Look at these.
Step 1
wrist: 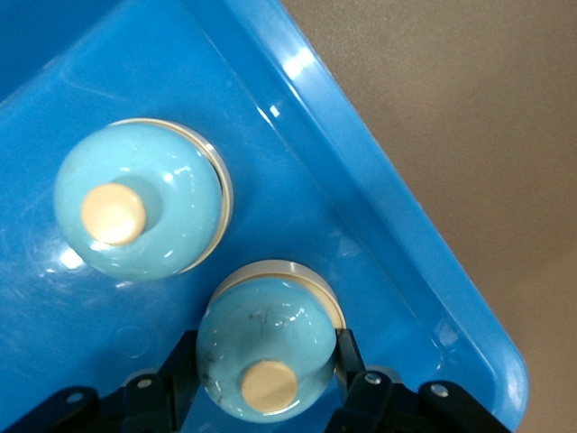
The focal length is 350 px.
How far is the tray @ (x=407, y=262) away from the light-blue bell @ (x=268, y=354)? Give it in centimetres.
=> 6.2 cm
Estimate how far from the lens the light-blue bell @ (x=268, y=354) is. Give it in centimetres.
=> 12.2 cm
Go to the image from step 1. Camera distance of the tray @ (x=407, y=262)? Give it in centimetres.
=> 13.4 cm
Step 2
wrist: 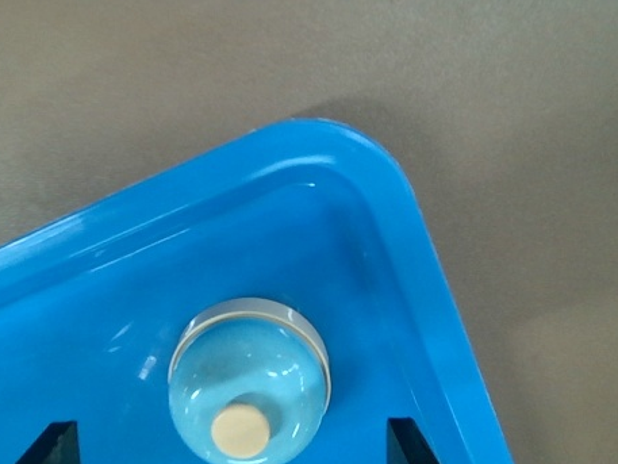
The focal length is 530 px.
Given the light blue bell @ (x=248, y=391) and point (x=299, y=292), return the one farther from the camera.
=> point (x=299, y=292)
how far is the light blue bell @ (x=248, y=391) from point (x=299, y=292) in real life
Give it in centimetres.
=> 4.7 cm
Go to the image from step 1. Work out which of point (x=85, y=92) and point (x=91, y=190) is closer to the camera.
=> point (x=91, y=190)
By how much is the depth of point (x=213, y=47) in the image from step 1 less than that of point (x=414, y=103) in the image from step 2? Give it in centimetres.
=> 5.6 cm
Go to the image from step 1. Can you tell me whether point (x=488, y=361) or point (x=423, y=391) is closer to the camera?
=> point (x=423, y=391)
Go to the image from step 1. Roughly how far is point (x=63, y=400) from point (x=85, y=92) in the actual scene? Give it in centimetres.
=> 11.2 cm
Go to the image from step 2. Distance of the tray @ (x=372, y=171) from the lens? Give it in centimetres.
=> 16.7 cm
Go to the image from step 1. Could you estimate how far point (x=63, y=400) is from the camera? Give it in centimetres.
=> 10.2 cm
